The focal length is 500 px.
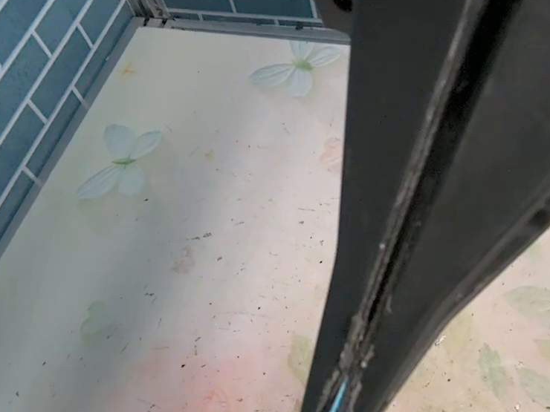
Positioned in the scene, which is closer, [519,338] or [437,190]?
[437,190]

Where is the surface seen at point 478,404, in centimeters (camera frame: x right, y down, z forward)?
(16.8, 15.4, 38.4)

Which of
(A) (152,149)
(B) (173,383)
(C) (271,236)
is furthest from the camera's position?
(A) (152,149)

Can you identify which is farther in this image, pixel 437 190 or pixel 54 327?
pixel 54 327

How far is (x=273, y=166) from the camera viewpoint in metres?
0.564

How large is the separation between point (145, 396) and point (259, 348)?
0.112 metres

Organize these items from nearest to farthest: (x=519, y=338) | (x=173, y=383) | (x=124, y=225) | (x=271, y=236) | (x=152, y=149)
(x=519, y=338), (x=173, y=383), (x=271, y=236), (x=124, y=225), (x=152, y=149)

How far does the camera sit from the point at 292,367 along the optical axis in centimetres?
43.9

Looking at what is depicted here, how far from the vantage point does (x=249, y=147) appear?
58.7 centimetres

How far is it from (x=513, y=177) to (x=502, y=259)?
0.021 m

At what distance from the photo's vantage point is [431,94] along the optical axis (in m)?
0.079

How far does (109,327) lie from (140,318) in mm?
33

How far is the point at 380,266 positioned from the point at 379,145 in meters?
0.019

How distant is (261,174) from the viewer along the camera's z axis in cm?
56.3

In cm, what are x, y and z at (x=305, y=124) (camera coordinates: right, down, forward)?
(3.7, -8.4, 58.6)

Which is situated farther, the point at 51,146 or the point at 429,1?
the point at 51,146

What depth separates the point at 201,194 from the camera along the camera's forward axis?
1.862ft

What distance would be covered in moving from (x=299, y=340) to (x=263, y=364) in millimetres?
38

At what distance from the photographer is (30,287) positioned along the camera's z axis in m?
0.555

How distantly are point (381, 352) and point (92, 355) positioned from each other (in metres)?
0.467

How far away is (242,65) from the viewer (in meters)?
0.660

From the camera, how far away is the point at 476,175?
7.5cm

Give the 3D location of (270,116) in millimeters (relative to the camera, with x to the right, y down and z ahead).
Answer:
(-3, -95, 605)
